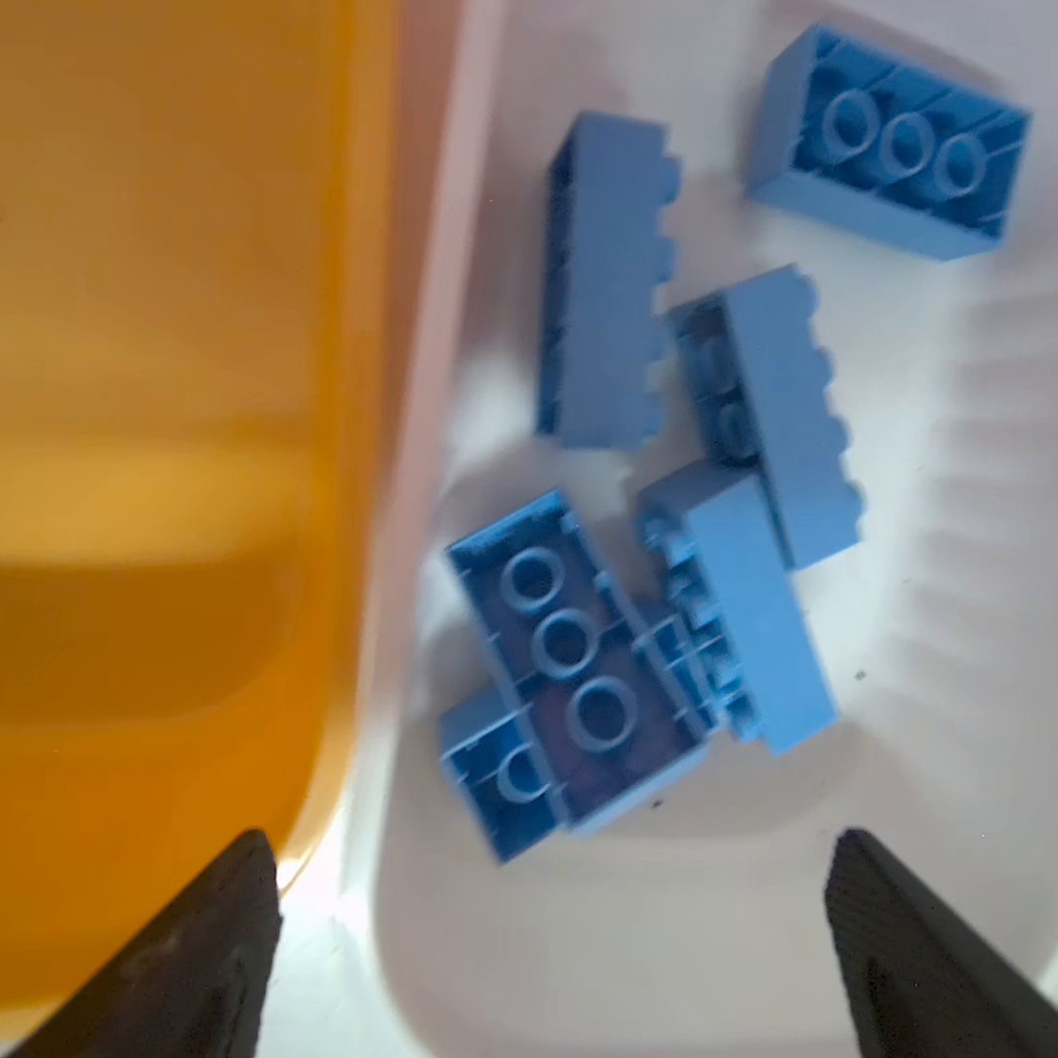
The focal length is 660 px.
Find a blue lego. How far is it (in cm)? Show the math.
Pixel: (884, 151)
Edges: (762, 103), (1012, 187)
Size in the image = sqrt((1012 - 762)**2 + (187 - 103)**2) = 264 px
True size ~ 6.7 cm
Depth = focal length * true size / size in the image = 660 * 6.7 / 264 = 16.8 cm
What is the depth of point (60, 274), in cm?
14.1
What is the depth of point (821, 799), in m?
0.203
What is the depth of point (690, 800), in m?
0.194
